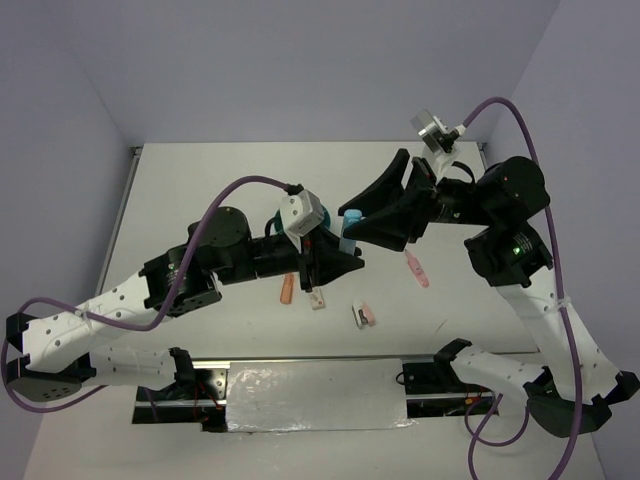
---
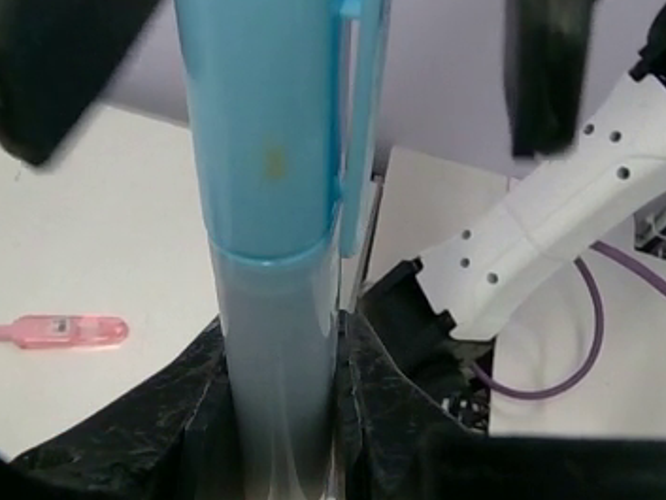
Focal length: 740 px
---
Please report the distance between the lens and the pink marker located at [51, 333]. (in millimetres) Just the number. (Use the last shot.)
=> 590
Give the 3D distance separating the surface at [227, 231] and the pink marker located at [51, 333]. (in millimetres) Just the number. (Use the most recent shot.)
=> 560
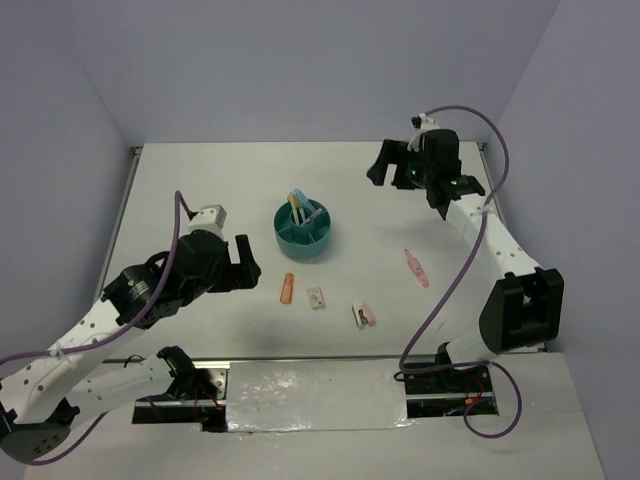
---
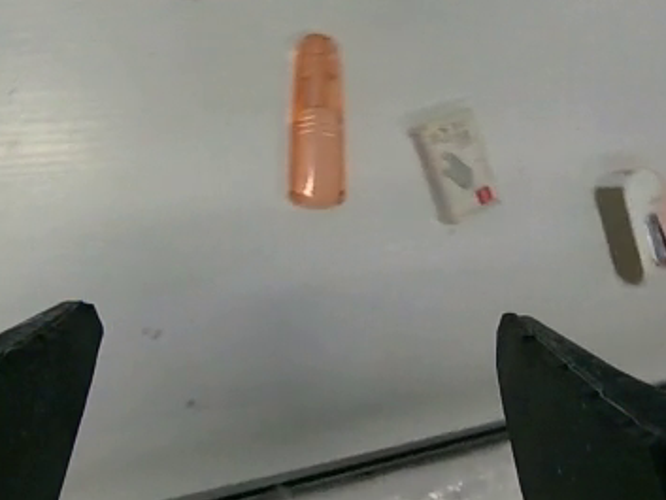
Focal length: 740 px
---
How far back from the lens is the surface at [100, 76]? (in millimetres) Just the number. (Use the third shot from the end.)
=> 83
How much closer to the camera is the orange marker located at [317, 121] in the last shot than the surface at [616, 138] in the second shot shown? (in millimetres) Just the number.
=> 65
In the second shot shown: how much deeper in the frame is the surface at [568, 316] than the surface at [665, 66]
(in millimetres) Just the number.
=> 308
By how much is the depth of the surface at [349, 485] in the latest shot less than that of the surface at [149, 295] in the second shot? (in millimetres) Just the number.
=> 249
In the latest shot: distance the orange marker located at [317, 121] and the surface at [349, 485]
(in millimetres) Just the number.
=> 188
